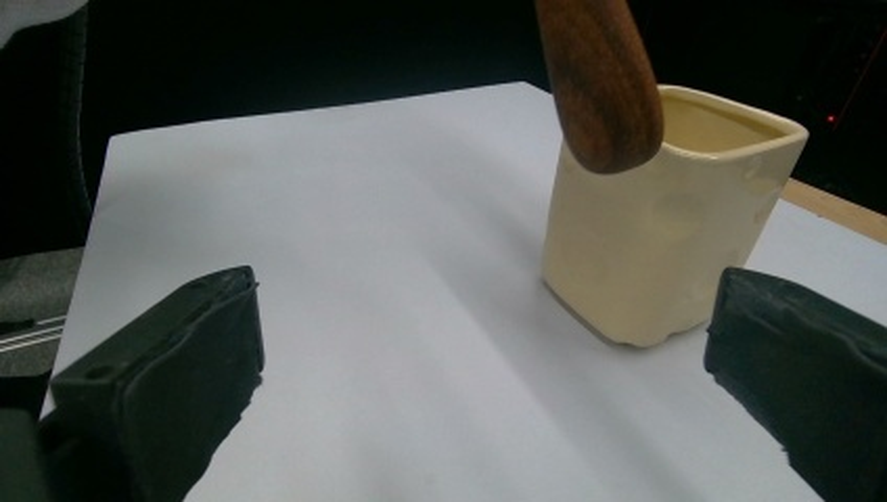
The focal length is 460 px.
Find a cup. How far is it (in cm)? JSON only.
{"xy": [657, 224], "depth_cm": 18.7}
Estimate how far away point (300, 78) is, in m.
0.863
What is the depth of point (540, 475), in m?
0.178
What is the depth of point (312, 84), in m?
0.873
